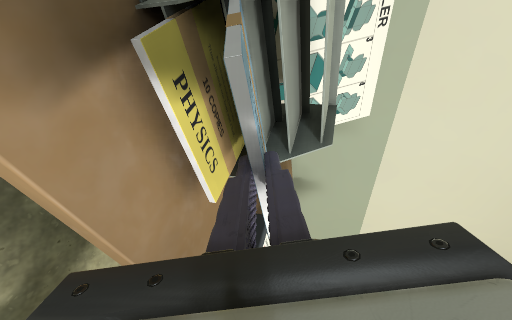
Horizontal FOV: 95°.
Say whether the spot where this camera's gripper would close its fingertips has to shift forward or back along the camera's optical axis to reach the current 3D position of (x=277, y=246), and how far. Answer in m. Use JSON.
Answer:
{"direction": "back", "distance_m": 0.132}

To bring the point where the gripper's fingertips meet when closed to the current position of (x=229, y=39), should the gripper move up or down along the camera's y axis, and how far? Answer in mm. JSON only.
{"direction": "up", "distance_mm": 73}

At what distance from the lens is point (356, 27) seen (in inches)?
18.65

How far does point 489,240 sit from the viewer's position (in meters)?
1.111

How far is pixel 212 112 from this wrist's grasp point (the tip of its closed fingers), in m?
0.116

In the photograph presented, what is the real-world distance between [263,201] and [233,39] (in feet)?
0.408

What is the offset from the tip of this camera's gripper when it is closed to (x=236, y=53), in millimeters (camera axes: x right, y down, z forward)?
(-13, -58, -91)

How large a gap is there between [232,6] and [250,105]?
0.109 meters

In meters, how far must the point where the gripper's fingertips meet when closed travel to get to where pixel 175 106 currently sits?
0.097

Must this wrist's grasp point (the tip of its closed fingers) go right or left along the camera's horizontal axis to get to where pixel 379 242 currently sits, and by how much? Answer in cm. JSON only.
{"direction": "right", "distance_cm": 3.3}

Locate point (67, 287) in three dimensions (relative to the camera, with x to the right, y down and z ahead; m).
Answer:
(-0.060, 0.040, 0.075)

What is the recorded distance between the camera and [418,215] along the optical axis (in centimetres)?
113.1

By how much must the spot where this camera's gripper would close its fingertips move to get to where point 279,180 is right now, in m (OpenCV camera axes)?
(0.011, 0.007, -0.064)

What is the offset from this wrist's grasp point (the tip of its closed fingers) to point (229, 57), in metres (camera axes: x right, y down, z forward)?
(-0.017, -0.055, -0.092)

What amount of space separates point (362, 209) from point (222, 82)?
1147mm

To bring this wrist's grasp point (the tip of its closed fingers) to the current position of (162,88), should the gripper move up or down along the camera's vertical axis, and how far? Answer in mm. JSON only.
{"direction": "up", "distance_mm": 67}

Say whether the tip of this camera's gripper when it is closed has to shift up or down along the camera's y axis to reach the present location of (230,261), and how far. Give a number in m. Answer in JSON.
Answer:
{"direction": "down", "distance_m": 0.026}

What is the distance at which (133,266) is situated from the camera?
0.079 m

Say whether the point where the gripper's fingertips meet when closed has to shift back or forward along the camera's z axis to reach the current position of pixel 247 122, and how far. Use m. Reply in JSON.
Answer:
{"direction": "back", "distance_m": 0.065}

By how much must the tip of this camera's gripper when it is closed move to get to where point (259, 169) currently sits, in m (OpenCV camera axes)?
(-0.001, 0.002, -0.036)
